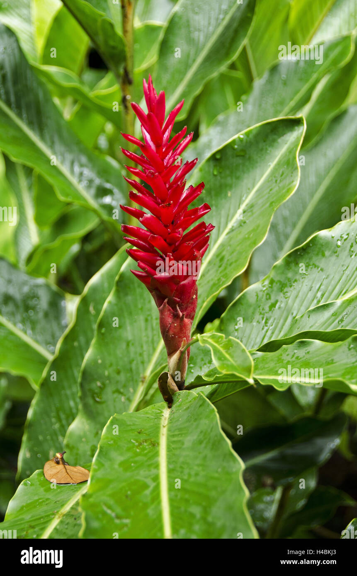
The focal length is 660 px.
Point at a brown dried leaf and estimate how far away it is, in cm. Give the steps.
Position in the image: (64, 471)
Edge pixels: (44, 466), (88, 477)
Apparent span = sqrt((88 - 44)^2 + (477 - 466)^2) = 45 px
True span ≈ 2.6 cm
Distance = focal length * true span / apparent span = 660 * 2.6 / 45 = 38.1 cm
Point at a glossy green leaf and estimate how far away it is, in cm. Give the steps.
Position in the image: (65, 373)
Edge pixels: (22, 477), (122, 249)
Apparent span = sqrt((122 - 22)^2 + (477 - 249)^2) = 249 px
True span ≈ 17.2 cm
Distance = focal length * true span / apparent span = 660 * 17.2 / 249 = 45.6 cm
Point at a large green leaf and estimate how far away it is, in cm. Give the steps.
Position in the image: (222, 240)
Edge pixels: (66, 448), (294, 121)
Apparent span = sqrt((294 - 66)^2 + (448 - 121)^2) = 399 px
True span ≈ 25.3 cm
Distance = focal length * true span / apparent span = 660 * 25.3 / 399 = 41.8 cm
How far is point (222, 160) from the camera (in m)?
0.42
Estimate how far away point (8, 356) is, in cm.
47.5
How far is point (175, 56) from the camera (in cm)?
47.4
